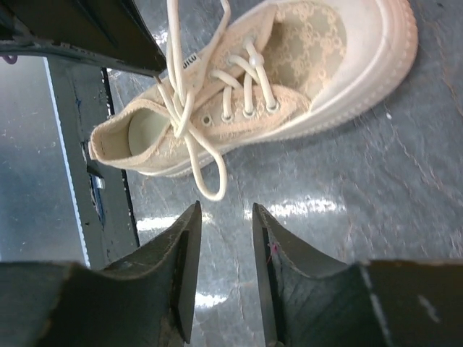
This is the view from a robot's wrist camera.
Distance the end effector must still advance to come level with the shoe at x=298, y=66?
Estimated 0.097 m.
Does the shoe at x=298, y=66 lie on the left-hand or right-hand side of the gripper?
I'm going with right.
